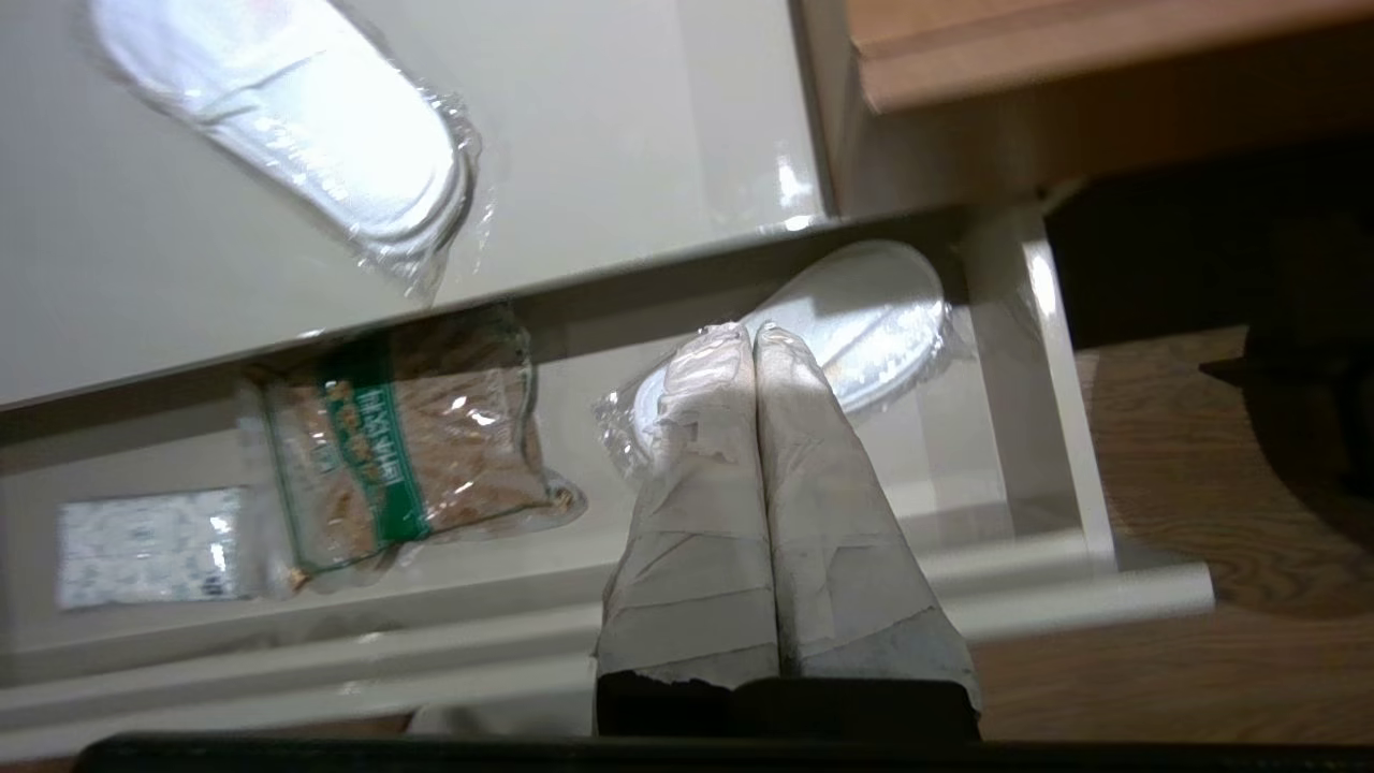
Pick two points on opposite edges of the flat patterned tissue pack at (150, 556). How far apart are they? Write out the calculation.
Physical span ≈ 10.0 cm
Endpoints: (146, 494), (154, 603)
Span in pixels = √((154 - 146)² + (603 - 494)²) = 109 px
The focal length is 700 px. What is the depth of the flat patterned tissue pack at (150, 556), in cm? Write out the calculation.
Distance = focal length · physical span / span in pixels = 700 · 10.0 / 109 = 64.2 cm
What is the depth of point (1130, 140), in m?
0.324
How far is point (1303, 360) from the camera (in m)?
0.885
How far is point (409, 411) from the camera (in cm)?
59.1
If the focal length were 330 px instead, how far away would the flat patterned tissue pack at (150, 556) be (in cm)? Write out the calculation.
Distance = focal length · physical span / span in pixels = 330 · 10.0 / 109 = 30.3 cm
